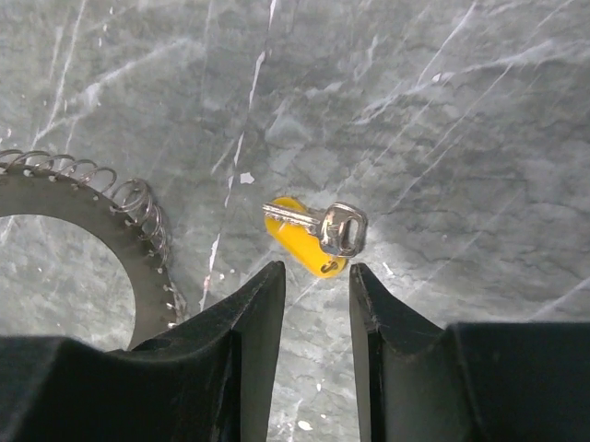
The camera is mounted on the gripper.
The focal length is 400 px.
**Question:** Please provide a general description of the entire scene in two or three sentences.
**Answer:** A small silver key and an elongated yellow piece lie together on a grey, marbled surface with white streaks. Two black gripper fingers extend from the bottom edge of the view towards them. At the left, a curved grey band with a coiled wire along its outer edge is partly visible.

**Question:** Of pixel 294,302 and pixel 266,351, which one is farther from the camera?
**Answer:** pixel 294,302

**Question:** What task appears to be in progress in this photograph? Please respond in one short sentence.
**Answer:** The gripper appears to be positioned to pick up a key with a yellow piece.

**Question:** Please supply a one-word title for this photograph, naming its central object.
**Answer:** Key

